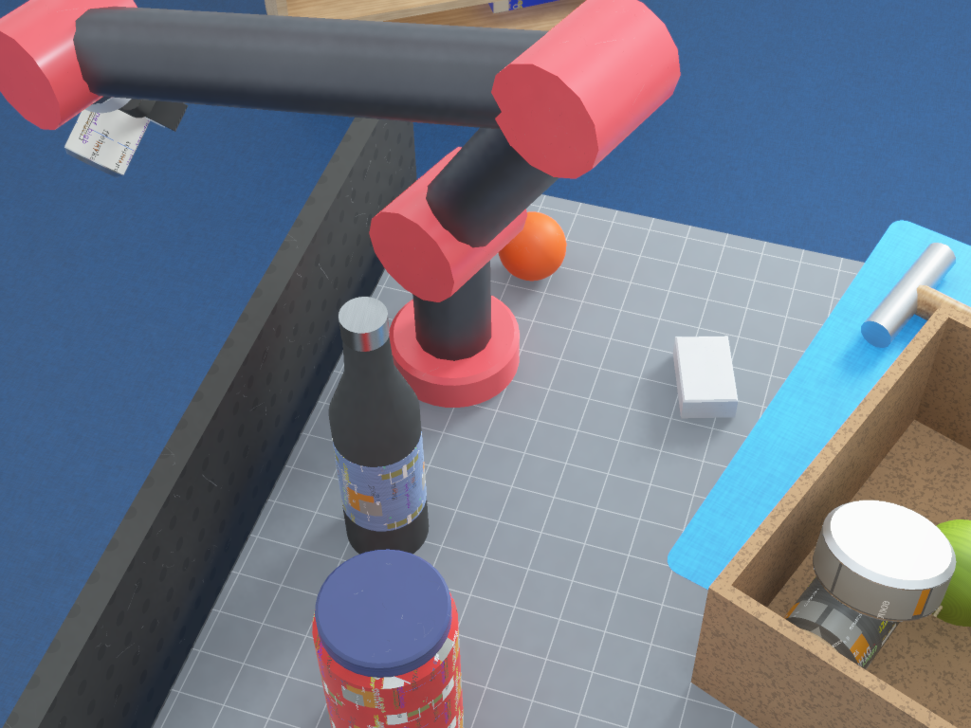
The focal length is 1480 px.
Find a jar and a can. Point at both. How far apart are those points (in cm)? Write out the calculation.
Jar: pixel (389, 644), depth ≈ 84.6 cm
Can: pixel (884, 560), depth ≈ 92.2 cm
Offset across the image ≈ 30.6 cm
Depth offset = 92.2 - 84.6 = 7.6 cm
Distance = sqrt(offset across the image^2 + depth offset^2) = sqrt(30.6^2 + 7.6^2) = 31.5 cm
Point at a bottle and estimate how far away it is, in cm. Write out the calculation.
Position in the image: (376, 438)
Edge pixels: (331, 430), (420, 422)
Apparent size = sqrt((420 - 331)^2 + (430 - 422)^2) = 89 px
True size ≈ 5.8 cm
Distance = focal length * true size / apparent size = 1480 * 5.8 / 89 = 96.4 cm
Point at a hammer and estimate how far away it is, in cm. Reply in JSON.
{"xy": [912, 297], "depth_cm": 118.5}
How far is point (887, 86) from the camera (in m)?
2.725
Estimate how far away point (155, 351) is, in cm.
233.4
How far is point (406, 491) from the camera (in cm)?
100.4
